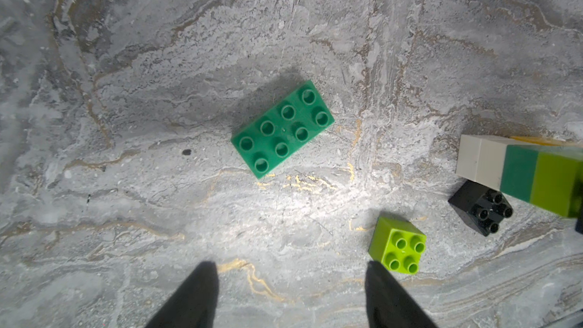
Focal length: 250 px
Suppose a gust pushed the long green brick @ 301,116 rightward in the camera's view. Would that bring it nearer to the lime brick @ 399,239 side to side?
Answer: Yes.
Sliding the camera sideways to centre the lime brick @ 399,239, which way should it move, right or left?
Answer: Right.
